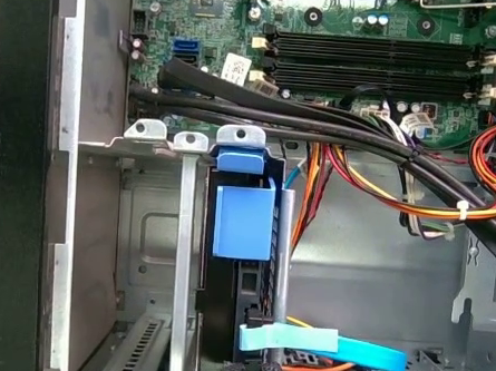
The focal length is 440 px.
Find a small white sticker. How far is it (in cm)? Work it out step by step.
Position in the image: (234, 71)
Opposite edges: (231, 82), (240, 56)
Size in pixels = √((240 − 231)² + (82 − 56)²) = 28 px
Physical size ≈ 1.4 cm
Distance = focal length × physical size / size in pixels = 440 × 1.4 / 28 = 22.0 cm
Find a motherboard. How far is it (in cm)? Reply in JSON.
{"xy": [304, 16], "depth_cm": 29.2}
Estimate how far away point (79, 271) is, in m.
0.23
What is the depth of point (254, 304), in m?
0.17
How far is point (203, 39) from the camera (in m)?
0.29
